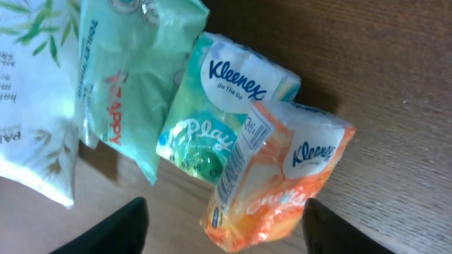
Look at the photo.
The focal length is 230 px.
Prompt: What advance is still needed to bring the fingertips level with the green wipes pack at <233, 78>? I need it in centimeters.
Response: 3.2 centimeters

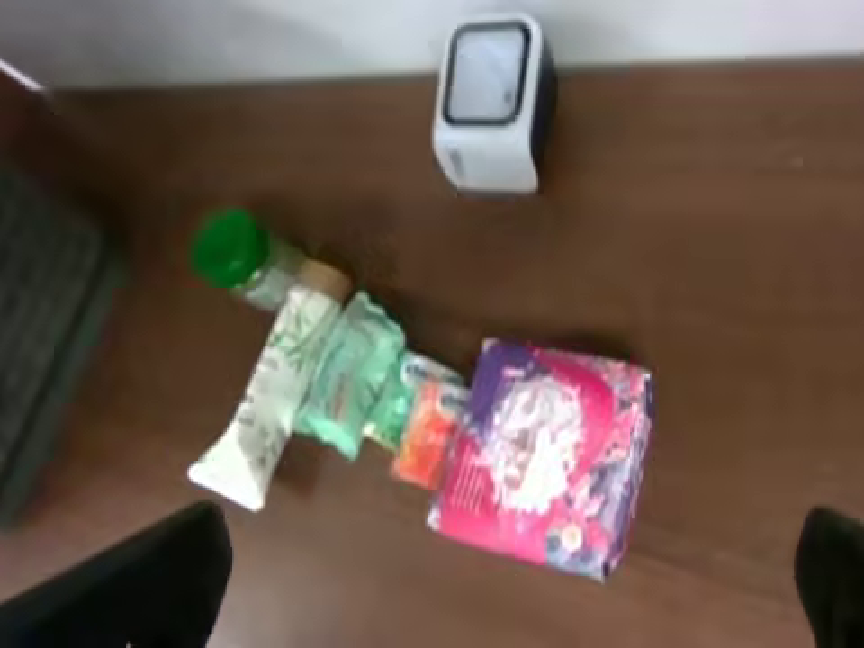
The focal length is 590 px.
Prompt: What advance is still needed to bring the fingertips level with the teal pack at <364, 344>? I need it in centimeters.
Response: 34.0 centimeters

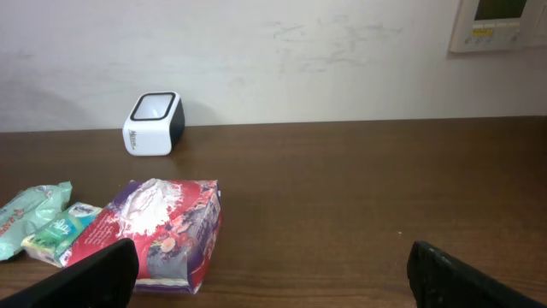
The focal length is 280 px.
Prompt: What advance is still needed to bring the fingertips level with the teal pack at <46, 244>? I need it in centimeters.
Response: 15.9 centimeters

